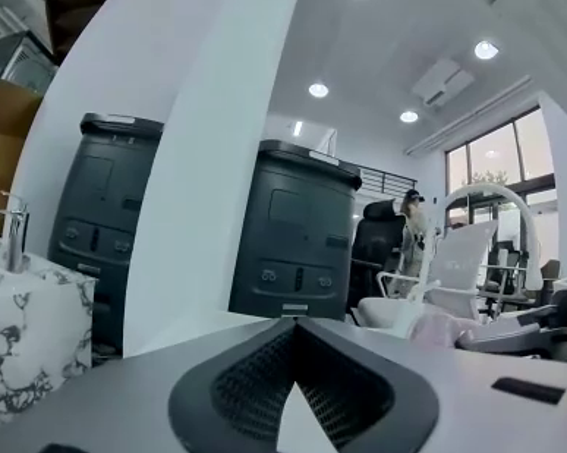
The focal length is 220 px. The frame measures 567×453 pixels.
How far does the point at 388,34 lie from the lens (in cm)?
337.3

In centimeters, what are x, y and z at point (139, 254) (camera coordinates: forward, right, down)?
(43.9, -31.4, 6.5)

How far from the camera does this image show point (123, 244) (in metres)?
0.736

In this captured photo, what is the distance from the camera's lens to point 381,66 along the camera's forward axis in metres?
4.221

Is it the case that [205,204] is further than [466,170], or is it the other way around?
[466,170]

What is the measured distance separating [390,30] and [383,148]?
11.587ft

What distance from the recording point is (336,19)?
10.957ft

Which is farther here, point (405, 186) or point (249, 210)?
point (405, 186)

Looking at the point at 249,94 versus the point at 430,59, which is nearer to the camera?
the point at 249,94

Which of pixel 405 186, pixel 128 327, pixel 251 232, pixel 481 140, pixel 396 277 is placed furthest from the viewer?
pixel 405 186

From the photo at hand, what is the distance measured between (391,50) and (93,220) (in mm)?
5862

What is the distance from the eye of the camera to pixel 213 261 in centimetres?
45.9

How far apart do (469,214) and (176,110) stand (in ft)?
21.889

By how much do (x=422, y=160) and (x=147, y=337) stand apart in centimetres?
789.5

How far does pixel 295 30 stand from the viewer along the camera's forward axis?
371.5cm

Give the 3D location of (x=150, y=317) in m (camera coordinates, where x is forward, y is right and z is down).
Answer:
(0.433, -0.292, 0.203)

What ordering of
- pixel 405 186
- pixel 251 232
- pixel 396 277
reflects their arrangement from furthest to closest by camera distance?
pixel 405 186
pixel 396 277
pixel 251 232

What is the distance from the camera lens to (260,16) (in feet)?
1.666

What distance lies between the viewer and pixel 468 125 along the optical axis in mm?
4407

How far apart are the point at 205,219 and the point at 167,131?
0.758ft

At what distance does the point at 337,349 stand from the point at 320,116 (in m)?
6.940

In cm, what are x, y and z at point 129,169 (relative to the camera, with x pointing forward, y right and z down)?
(75.4, -60.7, -21.5)

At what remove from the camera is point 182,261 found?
45.0 cm
